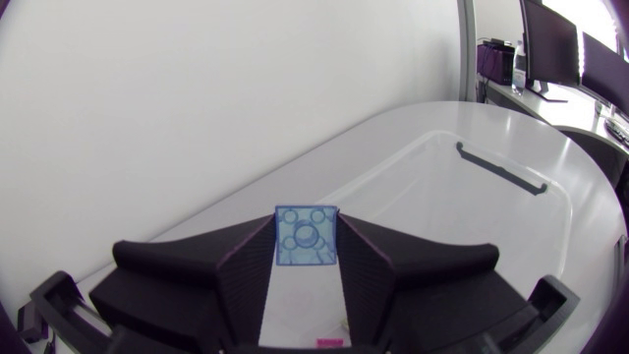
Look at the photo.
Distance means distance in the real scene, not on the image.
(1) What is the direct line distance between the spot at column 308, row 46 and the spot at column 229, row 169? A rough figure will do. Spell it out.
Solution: Thirty-five centimetres
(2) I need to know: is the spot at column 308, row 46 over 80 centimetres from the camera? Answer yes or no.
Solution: No
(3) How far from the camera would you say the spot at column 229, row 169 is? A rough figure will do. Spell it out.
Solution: Forty-eight centimetres
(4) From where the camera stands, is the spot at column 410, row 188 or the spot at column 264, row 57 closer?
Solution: The spot at column 410, row 188
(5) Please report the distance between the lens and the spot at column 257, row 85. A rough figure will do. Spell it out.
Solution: Forty-five centimetres
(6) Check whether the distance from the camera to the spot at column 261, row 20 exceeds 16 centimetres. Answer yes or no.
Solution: Yes
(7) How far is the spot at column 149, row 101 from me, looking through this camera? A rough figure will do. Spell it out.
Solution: Thirty-three centimetres
